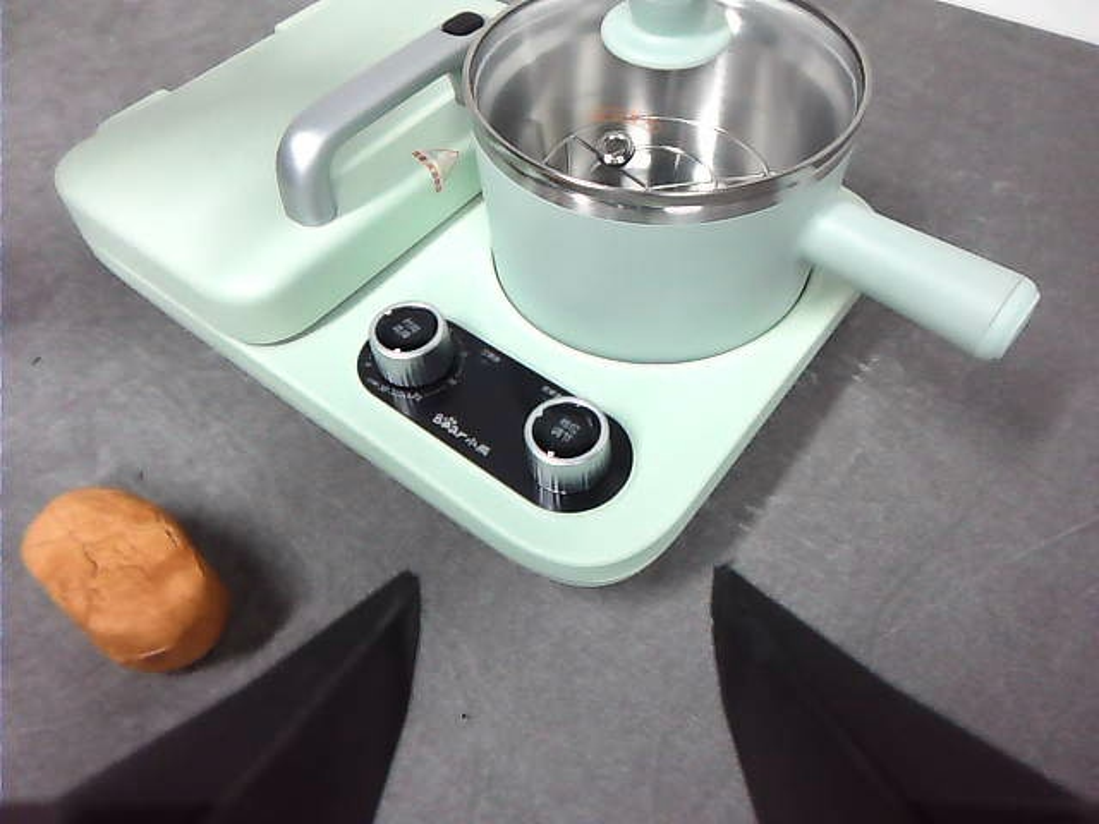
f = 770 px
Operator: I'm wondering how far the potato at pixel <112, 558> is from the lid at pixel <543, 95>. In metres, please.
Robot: 0.259 m
